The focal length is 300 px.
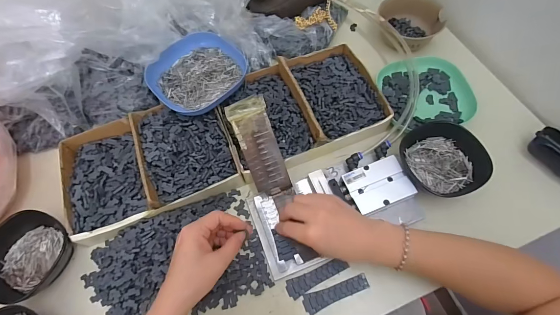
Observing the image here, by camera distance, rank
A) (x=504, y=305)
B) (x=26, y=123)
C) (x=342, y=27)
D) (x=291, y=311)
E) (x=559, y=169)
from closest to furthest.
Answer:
(x=504, y=305) → (x=291, y=311) → (x=559, y=169) → (x=26, y=123) → (x=342, y=27)

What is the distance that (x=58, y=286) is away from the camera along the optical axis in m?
0.392

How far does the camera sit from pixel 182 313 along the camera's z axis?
0.305m

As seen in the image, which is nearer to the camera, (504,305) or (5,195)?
(504,305)

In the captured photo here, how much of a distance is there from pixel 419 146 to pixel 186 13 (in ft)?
1.438

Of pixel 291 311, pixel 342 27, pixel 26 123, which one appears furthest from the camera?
pixel 342 27

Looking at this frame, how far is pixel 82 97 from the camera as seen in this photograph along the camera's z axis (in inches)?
19.00

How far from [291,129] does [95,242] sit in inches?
12.79

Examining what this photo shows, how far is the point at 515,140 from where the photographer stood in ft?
1.483

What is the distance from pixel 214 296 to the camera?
1.254ft

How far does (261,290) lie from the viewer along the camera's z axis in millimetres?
386

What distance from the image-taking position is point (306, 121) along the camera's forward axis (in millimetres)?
451

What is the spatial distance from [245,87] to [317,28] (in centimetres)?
17.3

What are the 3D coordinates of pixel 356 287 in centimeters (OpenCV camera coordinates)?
(9.7, 16.6, 38.0)

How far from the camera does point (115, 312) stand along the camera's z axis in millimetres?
377

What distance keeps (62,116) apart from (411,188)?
1.785 feet

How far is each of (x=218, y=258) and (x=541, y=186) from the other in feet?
1.541

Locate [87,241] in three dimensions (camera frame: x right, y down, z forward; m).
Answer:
(-0.271, 0.118, 0.421)

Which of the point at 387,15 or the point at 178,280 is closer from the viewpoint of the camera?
the point at 178,280

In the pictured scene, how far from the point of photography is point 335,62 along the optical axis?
512mm

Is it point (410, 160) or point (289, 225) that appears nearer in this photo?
point (289, 225)

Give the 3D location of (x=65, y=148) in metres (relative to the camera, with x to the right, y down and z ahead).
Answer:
(-0.325, -0.013, 0.452)

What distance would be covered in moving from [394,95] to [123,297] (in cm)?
49.4
